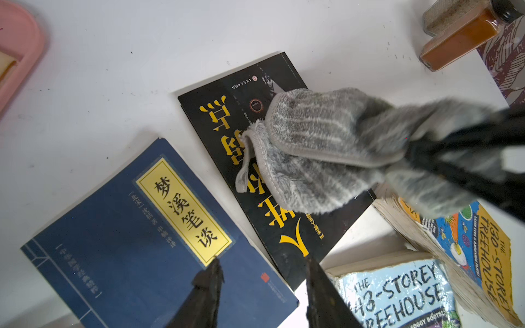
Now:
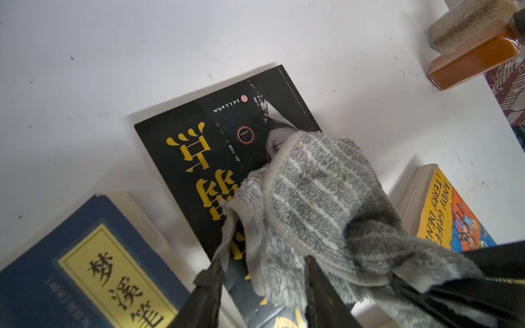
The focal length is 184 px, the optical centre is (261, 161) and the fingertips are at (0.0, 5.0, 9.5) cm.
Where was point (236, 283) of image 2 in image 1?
[251, 208]
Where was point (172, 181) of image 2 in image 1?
[204, 136]
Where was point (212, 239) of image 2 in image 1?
[233, 176]
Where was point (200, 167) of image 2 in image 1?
[223, 127]
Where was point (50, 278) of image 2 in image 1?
[131, 192]
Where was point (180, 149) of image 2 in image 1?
[209, 114]
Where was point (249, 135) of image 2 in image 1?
[259, 105]
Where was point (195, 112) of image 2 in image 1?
[218, 88]
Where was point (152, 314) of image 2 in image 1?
[195, 219]
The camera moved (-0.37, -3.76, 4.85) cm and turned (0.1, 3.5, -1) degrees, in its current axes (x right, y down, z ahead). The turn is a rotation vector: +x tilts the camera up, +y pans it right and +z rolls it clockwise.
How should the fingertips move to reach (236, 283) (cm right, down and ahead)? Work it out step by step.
In image 1: (251, 208)
Lens distortion: small
With the camera's turn undone = (251, 208) rotated by (-0.1, -3.5, 1) degrees = (239, 208)
Disparity in y = 208 - 283 = -75 px
Pixels from centre = 208 - 161 = 47 px
Depth = (focal length × move down - pixels from centre × move ahead) / disparity = (184 × (-3.76) - 47 × 4.85) / (-75) = (-691.84 - 227.95) / (-75) = -919.79 / (-75) = 12.3 cm
Right of the camera ≈ -1.7 cm
Down from the camera ≈ 7.6 cm
From the fingertips = (right, down, depth) - fingertips = (-1.7, 7.6, 12.3) - (0.0, 5.0, 9.5) = (-1.7, 2.6, 2.8) cm
Would the fingertips close on that exact spot? no
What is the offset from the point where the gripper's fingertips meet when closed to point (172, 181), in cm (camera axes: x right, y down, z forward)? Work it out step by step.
In image 1: (204, 136)
Lens distortion: small
With the camera's turn undone = (204, 136) rotated by (-0.1, -3.5, 1) degrees = (192, 135)
Disparity in y = 135 - 181 = -46 px
Pixels from centre = 135 - 161 = -26 px
Depth = (focal length × move down - pixels from centre × move ahead) / disparity = (184 × (-3.76) - (-26) × 4.85) / (-46) = (-691.84 - (-126.1)) / (-46) = -565.74 / (-46) = 12.3 cm
Right of the camera = (x - centre x) × depth / focal length = (172 - 261) × 12.3 / 184 = -5.9 cm
Down from the camera = (y - centre y) × depth / focal length = (181 - 161) × 12.3 / 184 = 1.3 cm
From the fingertips = (right, down, depth) - fingertips = (-5.9, 1.3, 12.3) - (0.0, 5.0, 9.5) = (-5.9, -3.7, 2.8) cm
Would the fingertips close on that exact spot? no
